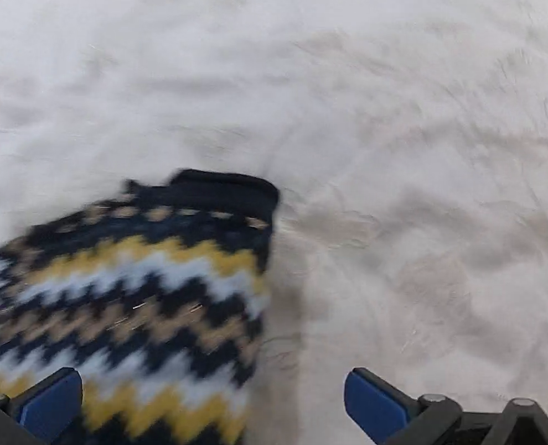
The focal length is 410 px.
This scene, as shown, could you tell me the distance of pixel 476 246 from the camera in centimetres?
23.8

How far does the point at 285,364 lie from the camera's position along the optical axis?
0.696 feet

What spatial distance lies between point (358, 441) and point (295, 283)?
0.312 feet

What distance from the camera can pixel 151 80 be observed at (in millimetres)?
347

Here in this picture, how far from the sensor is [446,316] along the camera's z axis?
0.711 ft

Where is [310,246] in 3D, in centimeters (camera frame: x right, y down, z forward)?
(2.2, 1.4, 24.6)

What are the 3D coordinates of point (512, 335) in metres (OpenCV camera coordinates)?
(0.142, 0.059, 0.206)

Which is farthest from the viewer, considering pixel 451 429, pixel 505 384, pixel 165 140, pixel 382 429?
pixel 165 140

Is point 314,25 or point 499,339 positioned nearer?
point 499,339

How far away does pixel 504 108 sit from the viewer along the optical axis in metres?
0.30

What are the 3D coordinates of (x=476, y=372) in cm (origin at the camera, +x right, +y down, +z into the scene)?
(11.5, 7.7, 19.8)

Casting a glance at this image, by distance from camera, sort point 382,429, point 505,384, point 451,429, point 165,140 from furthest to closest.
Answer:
point 165,140 > point 505,384 > point 382,429 > point 451,429

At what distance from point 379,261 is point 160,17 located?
35.5cm

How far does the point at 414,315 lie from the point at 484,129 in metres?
0.17

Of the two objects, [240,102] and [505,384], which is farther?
[240,102]

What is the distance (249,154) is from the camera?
0.29 m

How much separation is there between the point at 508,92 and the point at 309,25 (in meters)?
0.20

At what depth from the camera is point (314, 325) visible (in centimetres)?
22.2

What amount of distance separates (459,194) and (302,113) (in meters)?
0.13

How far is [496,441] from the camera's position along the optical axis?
68 mm

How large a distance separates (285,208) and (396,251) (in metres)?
0.07

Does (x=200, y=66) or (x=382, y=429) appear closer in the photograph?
(x=382, y=429)

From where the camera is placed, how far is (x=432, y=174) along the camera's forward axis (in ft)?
0.88
